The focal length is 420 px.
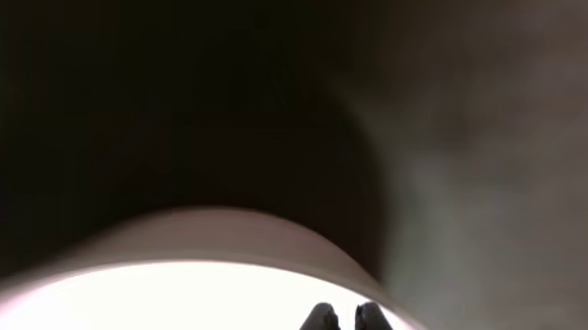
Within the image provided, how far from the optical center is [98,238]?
112mm

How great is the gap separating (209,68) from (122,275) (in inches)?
2.47

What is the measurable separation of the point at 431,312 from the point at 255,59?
0.091m

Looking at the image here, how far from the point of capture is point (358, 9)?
0.097m

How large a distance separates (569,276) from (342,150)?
8.7cm

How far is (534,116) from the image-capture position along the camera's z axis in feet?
0.351

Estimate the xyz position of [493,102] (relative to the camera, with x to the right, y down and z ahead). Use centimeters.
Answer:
(5.2, -1.7, 10.5)

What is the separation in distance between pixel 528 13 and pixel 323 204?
7.1cm

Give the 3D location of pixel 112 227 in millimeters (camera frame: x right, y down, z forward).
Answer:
(-46, 16, 111)

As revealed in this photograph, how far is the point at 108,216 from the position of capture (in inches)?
4.26

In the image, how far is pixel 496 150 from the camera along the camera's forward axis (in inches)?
4.31

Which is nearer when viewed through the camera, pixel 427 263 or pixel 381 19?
pixel 381 19

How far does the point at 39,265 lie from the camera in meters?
0.113

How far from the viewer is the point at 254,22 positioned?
0.097m

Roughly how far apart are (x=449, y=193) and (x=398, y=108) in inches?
1.14

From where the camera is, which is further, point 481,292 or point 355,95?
point 481,292

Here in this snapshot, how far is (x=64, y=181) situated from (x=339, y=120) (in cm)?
6.7

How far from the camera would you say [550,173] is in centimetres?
11.3

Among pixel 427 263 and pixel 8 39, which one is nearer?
pixel 8 39

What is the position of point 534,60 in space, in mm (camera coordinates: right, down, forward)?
(62, -27, 103)

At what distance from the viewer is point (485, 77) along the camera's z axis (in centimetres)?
10.3
